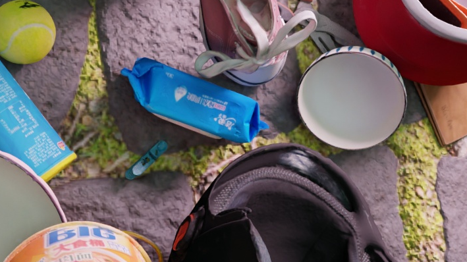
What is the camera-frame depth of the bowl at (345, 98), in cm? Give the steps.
Opposite edges: (296, 98), (406, 98)
True size across the view ≈ 12.5 cm
Apparent size = 406 - 296 = 110 px
Focal length ≈ 600 px
Distance from the camera = focal length × true size / apparent size = 600 × 12.5 / 110 = 68.2 cm
